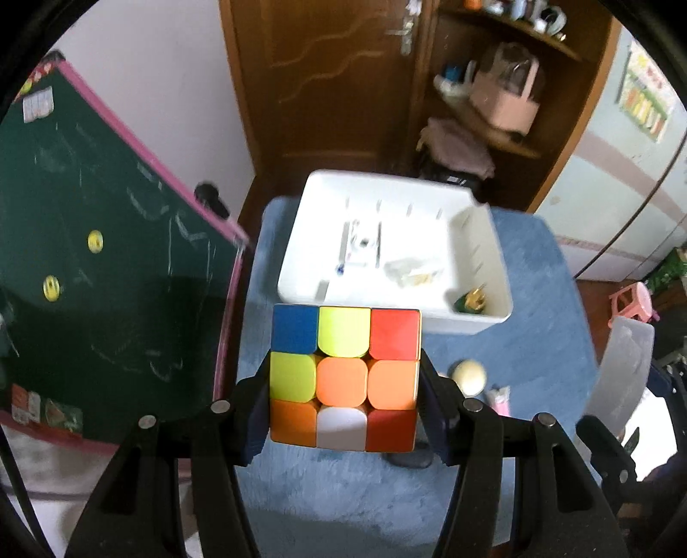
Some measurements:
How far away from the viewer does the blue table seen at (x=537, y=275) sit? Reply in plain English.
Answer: By my estimate, the blue table seen at (x=537, y=275) is 42.9 centimetres from the camera.
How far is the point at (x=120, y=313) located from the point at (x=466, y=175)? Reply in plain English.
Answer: The vector from the point at (x=120, y=313) to the point at (x=466, y=175) has a length of 119.8 centimetres.
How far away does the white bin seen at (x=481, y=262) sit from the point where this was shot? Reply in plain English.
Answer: The estimated depth of the white bin seen at (x=481, y=262) from the camera is 40.1 centimetres.
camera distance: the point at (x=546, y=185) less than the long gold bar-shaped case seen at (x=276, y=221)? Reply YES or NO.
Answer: There isn't a long gold bar-shaped case in this view.
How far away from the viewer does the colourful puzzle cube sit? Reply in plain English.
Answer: The range from the camera to the colourful puzzle cube is 9.0 centimetres.
